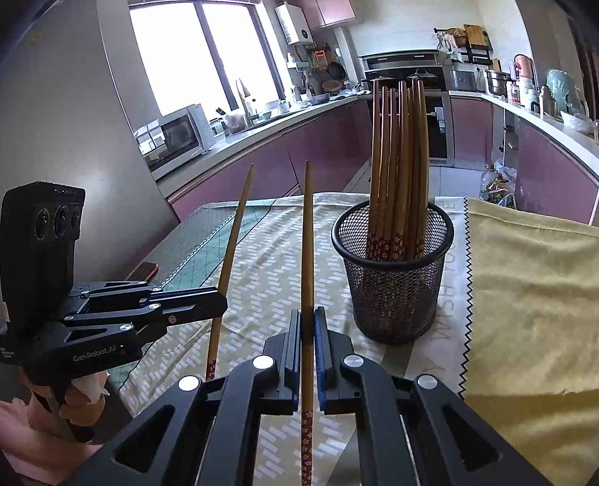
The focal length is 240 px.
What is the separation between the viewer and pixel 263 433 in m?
0.146

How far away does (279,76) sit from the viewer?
79.96 inches

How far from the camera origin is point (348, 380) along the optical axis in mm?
70

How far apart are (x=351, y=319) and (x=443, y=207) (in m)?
0.223

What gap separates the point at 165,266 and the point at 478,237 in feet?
1.715

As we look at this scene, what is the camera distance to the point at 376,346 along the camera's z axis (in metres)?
0.186

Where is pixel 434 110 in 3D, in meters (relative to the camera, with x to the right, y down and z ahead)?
(1.229, -1.252, 1.697)

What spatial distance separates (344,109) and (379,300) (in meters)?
2.162

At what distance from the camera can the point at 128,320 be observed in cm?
10.2

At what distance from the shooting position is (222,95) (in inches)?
61.72

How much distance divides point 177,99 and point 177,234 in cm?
131.3

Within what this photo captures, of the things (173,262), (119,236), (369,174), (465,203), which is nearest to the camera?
(465,203)

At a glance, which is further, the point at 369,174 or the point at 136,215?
the point at 369,174

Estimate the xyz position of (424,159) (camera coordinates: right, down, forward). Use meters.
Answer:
(0.097, -0.067, 0.160)

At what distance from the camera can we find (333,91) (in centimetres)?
233.7

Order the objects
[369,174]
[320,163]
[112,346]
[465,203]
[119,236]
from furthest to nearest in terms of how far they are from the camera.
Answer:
[369,174] → [320,163] → [119,236] → [465,203] → [112,346]

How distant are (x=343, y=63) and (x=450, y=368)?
306.9cm

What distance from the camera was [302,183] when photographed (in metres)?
1.386

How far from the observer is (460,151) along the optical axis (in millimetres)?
1805

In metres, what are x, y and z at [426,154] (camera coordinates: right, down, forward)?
(0.099, -0.071, 0.160)

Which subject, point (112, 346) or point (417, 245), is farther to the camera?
point (417, 245)

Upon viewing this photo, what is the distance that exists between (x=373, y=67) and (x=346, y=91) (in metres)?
0.518

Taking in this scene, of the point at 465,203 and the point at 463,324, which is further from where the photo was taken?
the point at 465,203
